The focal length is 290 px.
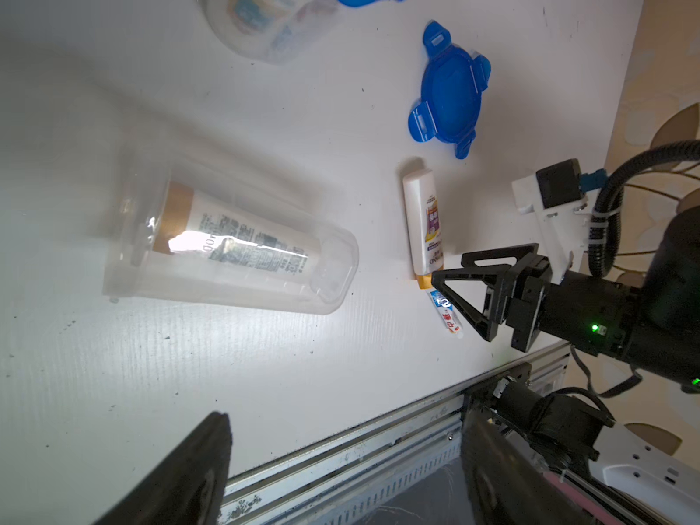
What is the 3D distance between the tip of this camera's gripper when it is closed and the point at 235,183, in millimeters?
178

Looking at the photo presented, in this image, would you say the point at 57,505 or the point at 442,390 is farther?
the point at 442,390

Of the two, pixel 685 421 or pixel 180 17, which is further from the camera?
pixel 685 421

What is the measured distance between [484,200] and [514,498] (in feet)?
1.215

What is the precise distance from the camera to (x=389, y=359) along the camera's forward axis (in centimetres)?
34.7

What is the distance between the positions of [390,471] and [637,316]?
0.317m

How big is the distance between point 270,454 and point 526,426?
0.387 m

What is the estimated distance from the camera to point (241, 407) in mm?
254

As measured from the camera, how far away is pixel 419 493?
1.436 ft

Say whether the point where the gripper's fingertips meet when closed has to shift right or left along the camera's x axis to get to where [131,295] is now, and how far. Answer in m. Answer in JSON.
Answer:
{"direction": "left", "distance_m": 0.144}

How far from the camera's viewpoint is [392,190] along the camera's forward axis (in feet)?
0.978

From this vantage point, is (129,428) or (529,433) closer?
(129,428)

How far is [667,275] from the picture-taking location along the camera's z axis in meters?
0.197

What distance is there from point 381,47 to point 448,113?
0.096m

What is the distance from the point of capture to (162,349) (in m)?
0.210

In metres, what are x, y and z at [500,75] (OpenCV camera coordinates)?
(0.181, -0.211, 0.354)

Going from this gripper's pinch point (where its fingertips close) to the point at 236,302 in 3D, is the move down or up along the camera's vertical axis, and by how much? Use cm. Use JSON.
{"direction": "up", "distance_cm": 2.0}

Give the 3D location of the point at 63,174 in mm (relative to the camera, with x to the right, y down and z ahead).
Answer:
(-163, -47, 163)

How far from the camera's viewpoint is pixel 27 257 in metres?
0.162

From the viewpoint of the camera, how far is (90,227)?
17.4 cm

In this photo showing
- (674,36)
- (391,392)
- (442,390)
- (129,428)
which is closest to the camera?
(129,428)

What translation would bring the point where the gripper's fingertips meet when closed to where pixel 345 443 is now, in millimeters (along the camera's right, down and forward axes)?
(-4, 144, 239)

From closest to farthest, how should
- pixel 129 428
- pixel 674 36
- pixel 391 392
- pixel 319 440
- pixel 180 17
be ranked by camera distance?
1. pixel 180 17
2. pixel 129 428
3. pixel 319 440
4. pixel 391 392
5. pixel 674 36

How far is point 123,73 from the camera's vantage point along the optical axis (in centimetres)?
16.8

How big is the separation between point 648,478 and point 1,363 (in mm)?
594

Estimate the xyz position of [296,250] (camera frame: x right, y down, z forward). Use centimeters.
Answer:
(-4.6, -0.9, 25.2)

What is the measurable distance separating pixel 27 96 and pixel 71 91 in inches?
0.74
